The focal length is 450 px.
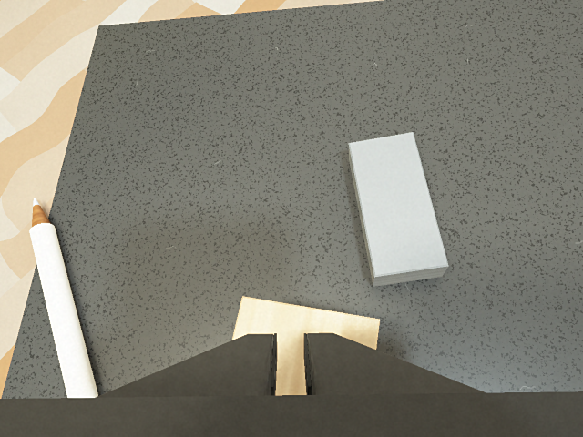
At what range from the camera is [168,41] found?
27.7cm

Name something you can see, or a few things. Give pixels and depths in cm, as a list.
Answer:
- block [395, 210]: 19.4 cm
- marker [61, 308]: 20.6 cm

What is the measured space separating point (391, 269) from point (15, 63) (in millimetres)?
272

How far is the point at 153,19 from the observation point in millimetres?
287

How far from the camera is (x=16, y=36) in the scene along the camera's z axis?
298mm

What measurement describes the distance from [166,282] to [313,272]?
0.235 feet

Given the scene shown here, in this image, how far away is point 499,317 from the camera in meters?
0.188

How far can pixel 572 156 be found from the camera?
0.693ft

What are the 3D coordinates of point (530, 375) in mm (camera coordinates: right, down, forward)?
(96, 63, 178)

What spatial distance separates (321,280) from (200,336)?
0.060 meters

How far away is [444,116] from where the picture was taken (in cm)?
22.9

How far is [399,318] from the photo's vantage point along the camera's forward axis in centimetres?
19.4

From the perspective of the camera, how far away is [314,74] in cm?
25.1

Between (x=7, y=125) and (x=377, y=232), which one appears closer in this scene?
(x=377, y=232)

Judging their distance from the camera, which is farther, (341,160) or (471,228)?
(341,160)

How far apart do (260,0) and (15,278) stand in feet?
0.700

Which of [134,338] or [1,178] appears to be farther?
[1,178]

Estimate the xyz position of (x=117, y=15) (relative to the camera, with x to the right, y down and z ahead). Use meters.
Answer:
(-0.115, -0.134, 0.293)
